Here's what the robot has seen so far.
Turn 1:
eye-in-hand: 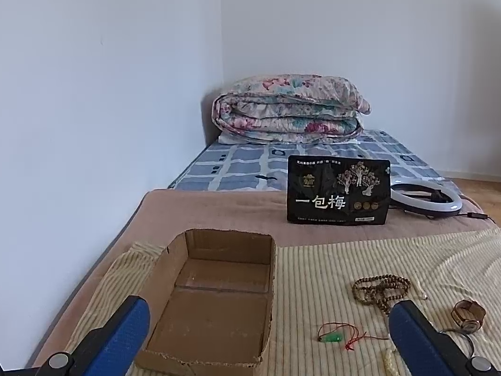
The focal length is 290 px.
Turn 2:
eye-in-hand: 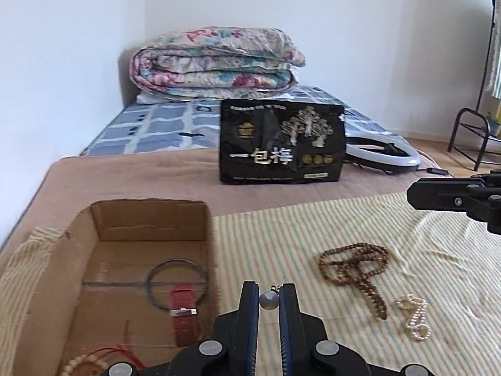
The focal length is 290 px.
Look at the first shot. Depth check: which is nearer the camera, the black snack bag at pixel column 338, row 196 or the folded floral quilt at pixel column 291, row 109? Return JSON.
{"answer": "black snack bag"}
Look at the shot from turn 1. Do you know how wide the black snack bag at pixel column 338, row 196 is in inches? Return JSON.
{"answer_in": 5.9}
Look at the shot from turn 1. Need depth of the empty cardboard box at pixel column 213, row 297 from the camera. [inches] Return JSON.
{"answer_in": 17.2}
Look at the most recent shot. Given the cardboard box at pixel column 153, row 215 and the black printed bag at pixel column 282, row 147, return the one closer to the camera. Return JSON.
{"answer": "cardboard box"}
